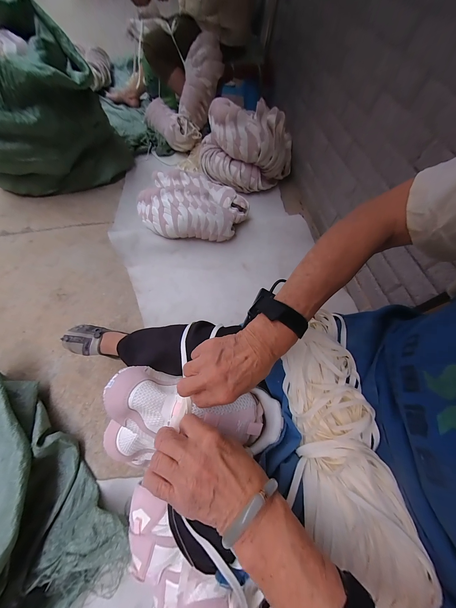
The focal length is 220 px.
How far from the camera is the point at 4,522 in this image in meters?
0.441

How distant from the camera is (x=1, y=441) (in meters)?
0.508

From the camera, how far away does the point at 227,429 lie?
0.285 metres

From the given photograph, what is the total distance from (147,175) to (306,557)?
141.4 cm

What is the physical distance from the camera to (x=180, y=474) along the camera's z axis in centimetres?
19.8

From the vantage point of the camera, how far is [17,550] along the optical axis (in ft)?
1.551

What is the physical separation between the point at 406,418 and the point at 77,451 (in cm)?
73.6

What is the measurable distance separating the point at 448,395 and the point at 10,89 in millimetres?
1313

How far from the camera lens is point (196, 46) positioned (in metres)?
1.026

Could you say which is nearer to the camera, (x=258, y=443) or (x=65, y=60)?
(x=258, y=443)

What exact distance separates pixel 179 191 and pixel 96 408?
0.802m

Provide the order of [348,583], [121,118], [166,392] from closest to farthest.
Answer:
[348,583] < [166,392] < [121,118]

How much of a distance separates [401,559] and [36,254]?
4.121 feet

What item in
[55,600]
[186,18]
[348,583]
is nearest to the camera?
[348,583]

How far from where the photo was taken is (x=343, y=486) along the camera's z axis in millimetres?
260

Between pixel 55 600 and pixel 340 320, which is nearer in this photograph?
pixel 340 320

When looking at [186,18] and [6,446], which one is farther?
[186,18]

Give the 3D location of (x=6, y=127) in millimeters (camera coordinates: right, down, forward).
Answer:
(-744, -595, 734)

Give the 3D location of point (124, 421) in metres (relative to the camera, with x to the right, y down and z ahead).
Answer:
(-0.137, 0.156, 0.289)

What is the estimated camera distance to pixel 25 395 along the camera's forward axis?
0.601 m

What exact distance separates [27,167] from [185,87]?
0.832m

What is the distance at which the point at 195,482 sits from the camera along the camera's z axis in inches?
7.64

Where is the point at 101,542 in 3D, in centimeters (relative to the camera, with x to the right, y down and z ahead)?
(-26.6, 50.0, 45.9)
